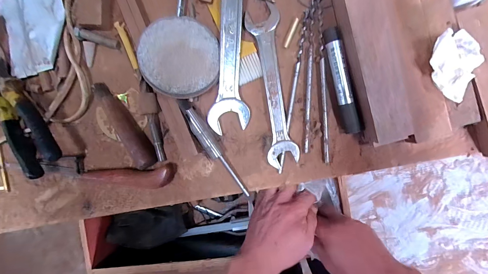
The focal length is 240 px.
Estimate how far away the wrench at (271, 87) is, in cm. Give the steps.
Opposite edges: (261, 22), (282, 169)
Actual span parallel to the image plane ≈ 18.1 cm
Span in pixels = √((282 − 261)² + (169 − 22)²) = 148 px
Distance = focal length × actual span / span in pixels = 240 × 18.1 / 148 = 29.4 cm
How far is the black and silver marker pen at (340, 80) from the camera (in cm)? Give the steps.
Opposite edges: (328, 28), (353, 133)
Actual span parallel to the image plane ≈ 12.8 cm
Span in pixels = √((353 − 328)² + (133 − 28)²) = 108 px
Distance = focal length × actual span / span in pixels = 240 × 12.8 / 108 = 28.4 cm
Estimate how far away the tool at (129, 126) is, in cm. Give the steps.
Opposite edges: (98, 82), (150, 166)
Actual span parallel to the image plane ≈ 12.8 cm
Span in pixels = √((150 − 98)² + (166 − 82)²) = 99 px
Distance = focal length × actual span / span in pixels = 240 × 12.8 / 99 = 31.0 cm
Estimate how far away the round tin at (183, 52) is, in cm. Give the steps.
Opposite edges: (136, 55), (219, 55)
Actual span parallel to the image plane ≈ 9.9 cm
Span in pixels = 219 − 136 = 83 px
Distance = focal length × actual span / span in pixels = 240 × 9.9 / 83 = 28.6 cm
